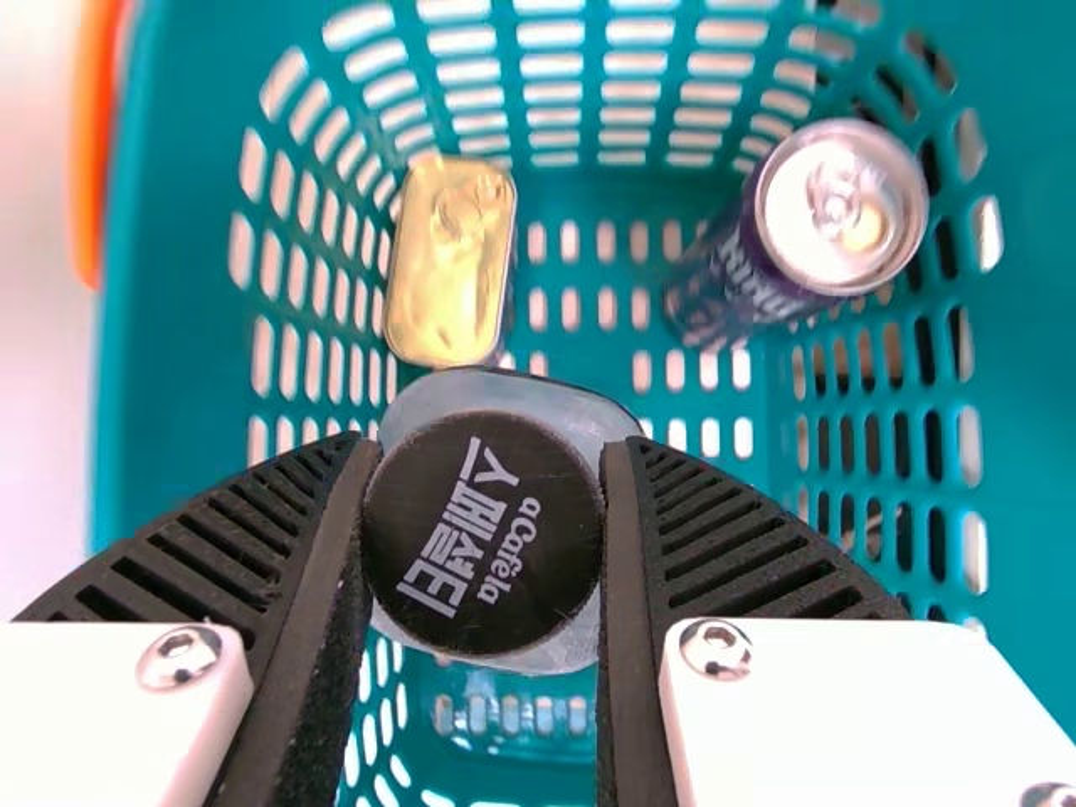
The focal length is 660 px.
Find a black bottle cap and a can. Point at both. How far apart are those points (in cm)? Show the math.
Black bottle cap: pixel (483, 508), depth ≈ 10.4 cm
Can: pixel (828, 222), depth ≈ 20.7 cm
Difference across the image ≈ 12.4 cm
Depth difference = 20.7 − 10.4 = 10.3 cm
Straight-line distance = √(difference across the image² + depth difference²) = √(12.4² + 10.3²) = 16.1 cm
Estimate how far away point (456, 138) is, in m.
0.306
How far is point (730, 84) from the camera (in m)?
0.271
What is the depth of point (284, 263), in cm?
23.2
